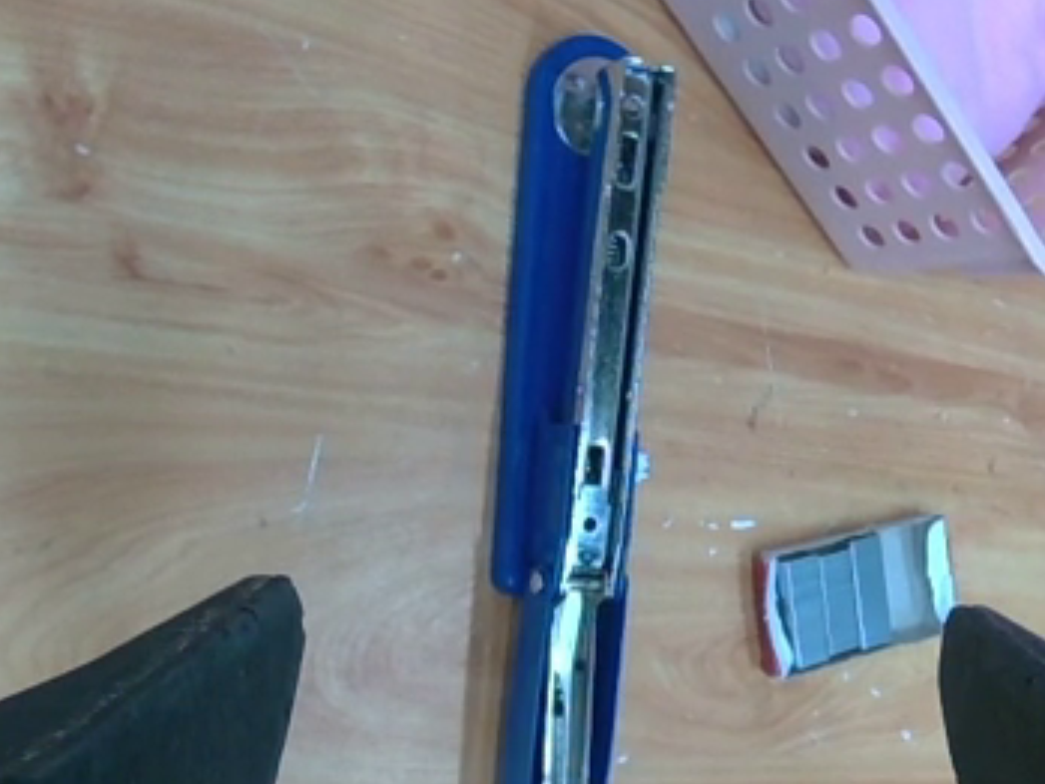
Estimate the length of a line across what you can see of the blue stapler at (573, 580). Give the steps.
Real span ≈ 3.7 cm
Endpoints: (492, 574), (626, 584)
Apparent span = √((626 − 492)² + (584 − 574)²) = 134 px
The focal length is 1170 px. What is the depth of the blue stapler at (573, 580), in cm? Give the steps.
Distance from the camera = focal length × real span / apparent span = 1170 × 3.7 / 134 = 32.3 cm
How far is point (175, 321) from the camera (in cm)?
27.8
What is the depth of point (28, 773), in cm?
8.5
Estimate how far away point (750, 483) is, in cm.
35.9
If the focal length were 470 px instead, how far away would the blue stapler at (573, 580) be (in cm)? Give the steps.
Distance from the camera = focal length × real span / apparent span = 470 × 3.7 / 134 = 13.0 cm
